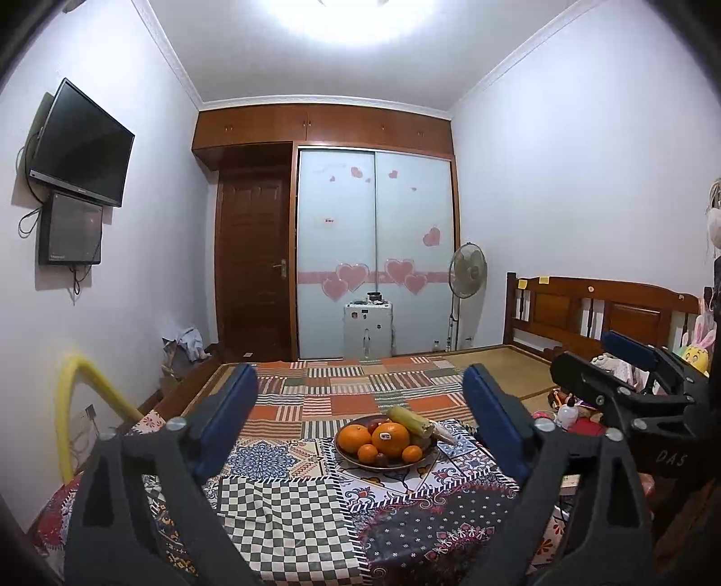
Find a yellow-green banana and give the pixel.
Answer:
(410, 422)

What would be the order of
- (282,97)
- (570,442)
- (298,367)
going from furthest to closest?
(282,97) → (298,367) → (570,442)

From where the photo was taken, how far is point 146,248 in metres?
1.46

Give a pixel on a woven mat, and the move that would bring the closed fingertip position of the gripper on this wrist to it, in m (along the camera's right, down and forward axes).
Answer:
(505,365), offset (0.811, 0.383, 1.248)

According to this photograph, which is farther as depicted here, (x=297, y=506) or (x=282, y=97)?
(x=282, y=97)

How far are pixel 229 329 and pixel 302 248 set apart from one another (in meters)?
1.33

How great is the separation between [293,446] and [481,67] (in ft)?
8.56

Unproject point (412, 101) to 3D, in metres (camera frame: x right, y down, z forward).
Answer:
(0.497, -1.872, 2.239)

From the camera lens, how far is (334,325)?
238.6cm

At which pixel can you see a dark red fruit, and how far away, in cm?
[375, 425], 47.9 cm

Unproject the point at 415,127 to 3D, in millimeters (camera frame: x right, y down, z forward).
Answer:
(534, -1620, 2367)

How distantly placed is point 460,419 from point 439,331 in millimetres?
1693

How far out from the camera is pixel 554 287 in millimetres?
1343

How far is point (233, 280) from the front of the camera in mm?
2764

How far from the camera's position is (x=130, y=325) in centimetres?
124.5

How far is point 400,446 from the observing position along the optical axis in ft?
1.37

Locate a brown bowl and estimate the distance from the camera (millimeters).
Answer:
(356, 461), 418 millimeters

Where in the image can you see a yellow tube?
(65, 398)

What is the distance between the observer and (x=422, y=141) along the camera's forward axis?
238.8 centimetres

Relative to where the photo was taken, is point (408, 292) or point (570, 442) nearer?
point (570, 442)

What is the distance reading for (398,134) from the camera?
2.34 meters

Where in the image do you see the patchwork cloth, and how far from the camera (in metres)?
(289, 501), 0.323 metres

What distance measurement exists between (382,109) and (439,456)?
9.156 ft
